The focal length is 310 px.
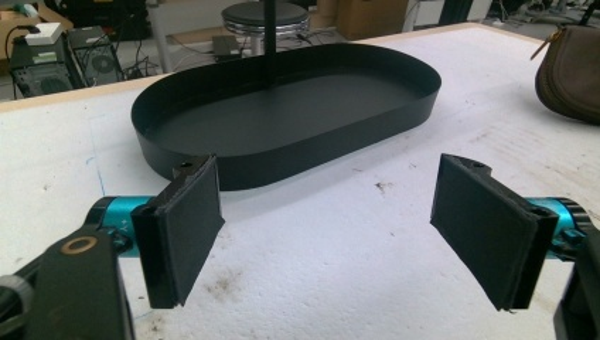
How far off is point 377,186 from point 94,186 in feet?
0.671

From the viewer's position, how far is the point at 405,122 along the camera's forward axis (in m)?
0.279

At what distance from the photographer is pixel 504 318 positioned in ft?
0.505

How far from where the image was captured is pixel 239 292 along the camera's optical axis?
0.158m

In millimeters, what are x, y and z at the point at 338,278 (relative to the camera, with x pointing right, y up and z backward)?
(21, -59, -168)

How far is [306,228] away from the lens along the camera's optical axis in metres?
0.194

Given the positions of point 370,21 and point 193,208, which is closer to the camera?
point 193,208

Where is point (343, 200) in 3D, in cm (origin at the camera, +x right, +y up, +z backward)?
(3.0, -2.1, -21.7)

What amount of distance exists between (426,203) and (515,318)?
85 mm

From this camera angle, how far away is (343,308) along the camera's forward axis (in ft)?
0.506

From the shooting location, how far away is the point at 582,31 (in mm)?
307

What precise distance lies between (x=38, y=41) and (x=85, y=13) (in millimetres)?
1133

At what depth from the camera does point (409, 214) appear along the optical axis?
209 millimetres

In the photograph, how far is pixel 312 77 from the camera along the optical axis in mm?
365

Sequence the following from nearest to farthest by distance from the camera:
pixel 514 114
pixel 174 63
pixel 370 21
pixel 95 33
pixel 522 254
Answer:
pixel 522 254 → pixel 514 114 → pixel 95 33 → pixel 174 63 → pixel 370 21

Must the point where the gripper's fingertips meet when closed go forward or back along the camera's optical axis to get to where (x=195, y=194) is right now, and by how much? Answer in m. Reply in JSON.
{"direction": "back", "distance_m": 0.030}

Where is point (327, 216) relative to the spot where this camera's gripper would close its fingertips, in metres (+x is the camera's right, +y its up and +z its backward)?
(0.009, -0.023, -0.091)

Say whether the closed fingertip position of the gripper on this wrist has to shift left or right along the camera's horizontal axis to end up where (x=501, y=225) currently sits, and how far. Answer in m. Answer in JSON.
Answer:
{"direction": "right", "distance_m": 0.039}

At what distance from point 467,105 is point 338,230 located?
262mm

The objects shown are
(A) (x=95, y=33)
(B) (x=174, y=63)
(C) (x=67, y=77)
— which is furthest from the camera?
(B) (x=174, y=63)

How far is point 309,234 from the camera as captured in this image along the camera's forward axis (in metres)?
0.191

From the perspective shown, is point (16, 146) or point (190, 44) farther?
point (190, 44)

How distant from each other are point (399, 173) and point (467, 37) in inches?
20.52

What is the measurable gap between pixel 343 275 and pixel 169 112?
217 millimetres

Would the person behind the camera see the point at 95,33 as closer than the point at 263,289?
No

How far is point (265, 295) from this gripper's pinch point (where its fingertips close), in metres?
0.077

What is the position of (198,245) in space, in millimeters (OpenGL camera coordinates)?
(-28, -21, -85)
